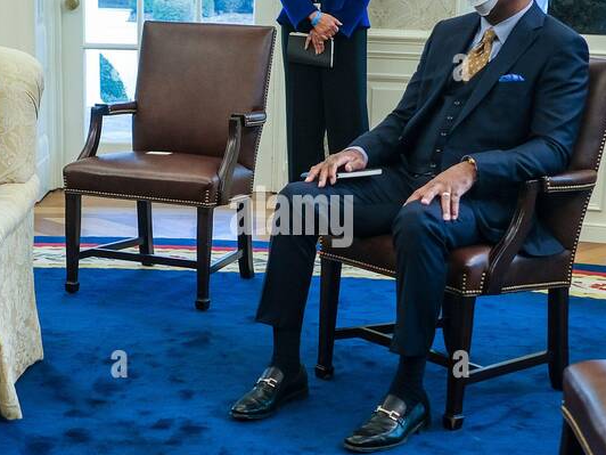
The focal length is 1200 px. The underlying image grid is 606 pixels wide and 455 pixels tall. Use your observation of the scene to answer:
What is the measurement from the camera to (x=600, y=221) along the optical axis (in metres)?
5.36

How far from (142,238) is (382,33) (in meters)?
1.84

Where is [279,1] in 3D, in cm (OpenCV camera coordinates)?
(-12, -113, 603)

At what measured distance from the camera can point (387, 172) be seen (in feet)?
10.9

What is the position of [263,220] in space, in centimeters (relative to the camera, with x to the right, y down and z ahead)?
(-18, -3, 551)

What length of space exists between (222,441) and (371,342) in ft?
2.87

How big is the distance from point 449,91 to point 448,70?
0.06 m

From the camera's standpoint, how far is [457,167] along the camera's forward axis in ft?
9.78

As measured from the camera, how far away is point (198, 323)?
3896mm

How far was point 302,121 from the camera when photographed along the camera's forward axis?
214 inches

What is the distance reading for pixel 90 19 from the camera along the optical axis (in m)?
6.15

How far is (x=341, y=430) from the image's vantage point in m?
2.98

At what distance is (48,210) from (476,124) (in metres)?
3.12

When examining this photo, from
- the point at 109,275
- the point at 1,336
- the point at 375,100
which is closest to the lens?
the point at 1,336

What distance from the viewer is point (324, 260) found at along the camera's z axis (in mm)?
3285

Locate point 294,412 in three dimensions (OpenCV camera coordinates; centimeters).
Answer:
(-2, 48, 310)

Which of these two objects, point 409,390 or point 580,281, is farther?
point 580,281

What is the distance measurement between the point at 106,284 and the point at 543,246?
1.86 metres

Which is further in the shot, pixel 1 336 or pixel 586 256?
pixel 586 256

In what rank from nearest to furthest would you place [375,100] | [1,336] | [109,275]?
[1,336] → [109,275] → [375,100]

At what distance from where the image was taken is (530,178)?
3.02m

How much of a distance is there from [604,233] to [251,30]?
1.92m
